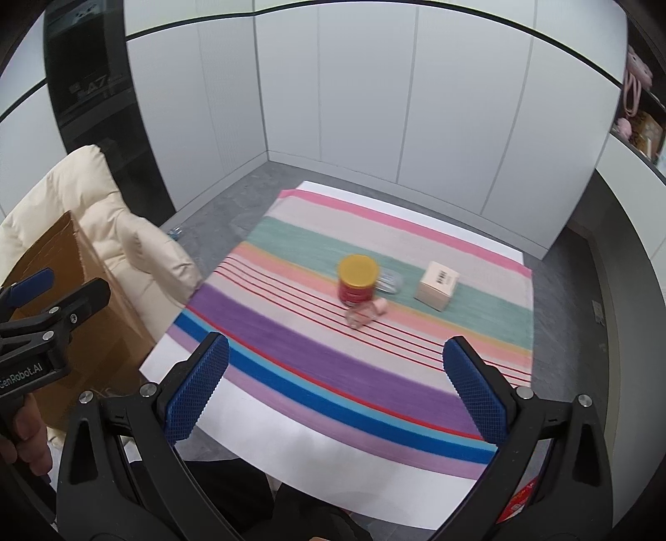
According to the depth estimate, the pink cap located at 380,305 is 0.35 m from the camera.
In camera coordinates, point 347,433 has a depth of 0.26 m.
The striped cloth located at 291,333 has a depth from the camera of 0.35 m.
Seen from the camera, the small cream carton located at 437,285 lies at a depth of 0.35 m.
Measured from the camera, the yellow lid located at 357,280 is 0.34 m away.
